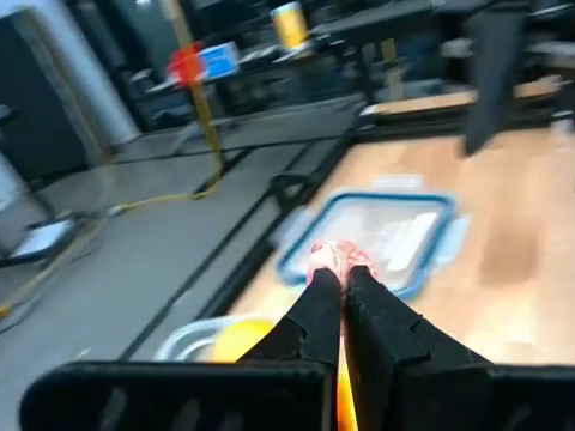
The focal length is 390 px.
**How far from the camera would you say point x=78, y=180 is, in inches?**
173.5 in

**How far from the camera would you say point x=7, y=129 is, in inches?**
139.2 in

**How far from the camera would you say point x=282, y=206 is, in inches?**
23.2 in

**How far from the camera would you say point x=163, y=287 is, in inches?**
83.0 in

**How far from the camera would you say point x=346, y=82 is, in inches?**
136.9 in

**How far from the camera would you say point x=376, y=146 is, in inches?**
25.2 in

